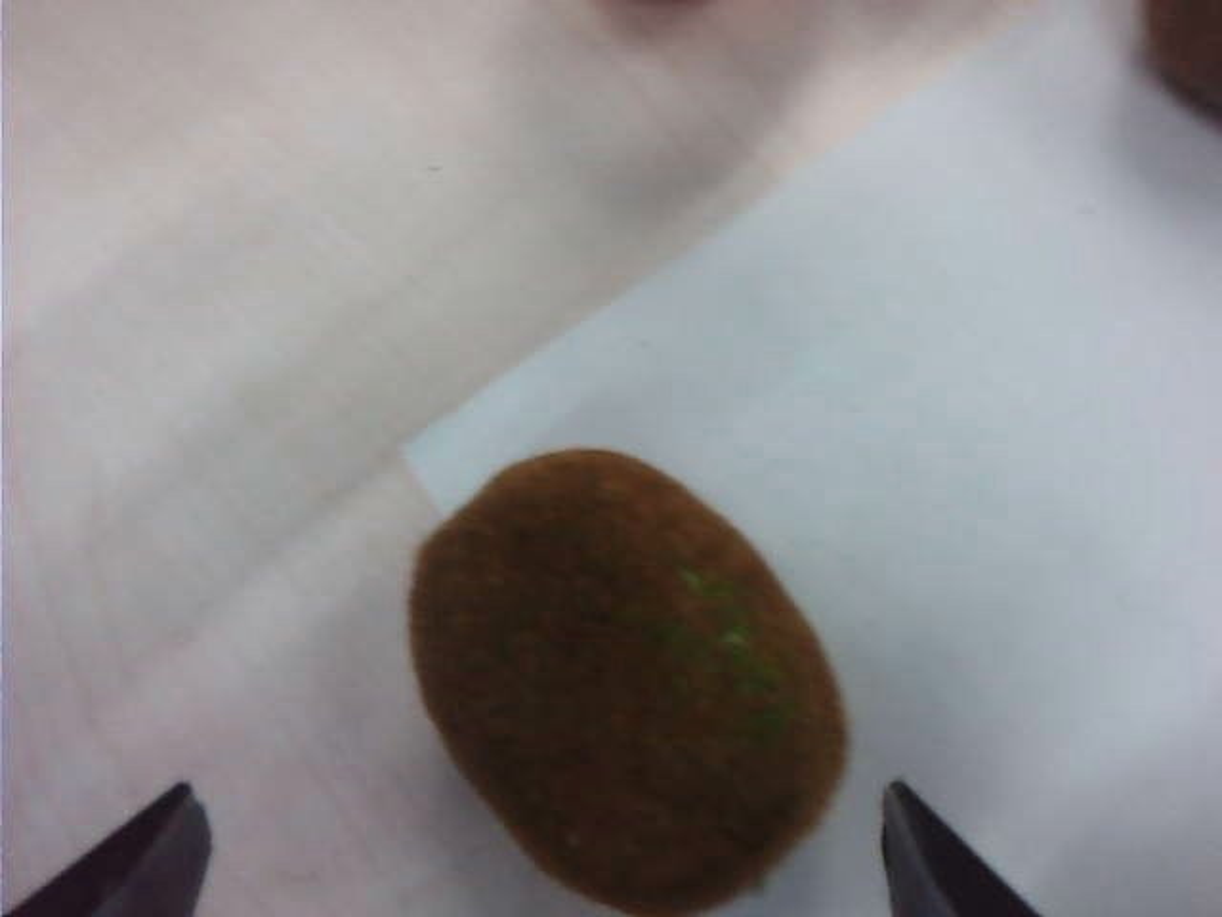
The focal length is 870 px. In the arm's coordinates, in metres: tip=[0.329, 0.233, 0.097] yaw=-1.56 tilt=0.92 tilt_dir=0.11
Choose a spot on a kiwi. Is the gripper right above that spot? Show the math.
Kiwi: at (631, 686)
Spot straight below the gripper: (569, 793)
Offset right in the picture ≈ 0.008 m
Offset up in the picture ≈ 0.013 m
Picture right, in the arm's axes = (cos(yaw), sin(yaw)) = (cos(-1.56), sin(-1.56)) = (0.011, -1.000)
Picture up, in the arm's axes = (-sin(yaw), cos(yaw)) = (1.000, 0.011)
Move = offset right · picture right + offset up · picture up = 0.008 · (0.011, -1.000) + 0.013 · (1.000, 0.011) = (0.013, -0.008) m
New position = tip + move = (0.329, 0.233) + (0.013, -0.008) = (0.342, 0.225) m
Distance to move = √(0.013² + (-0.008)²) = 0.015 m
Lined up (within 0.02 m)? 0.015 < 0.02, so yes
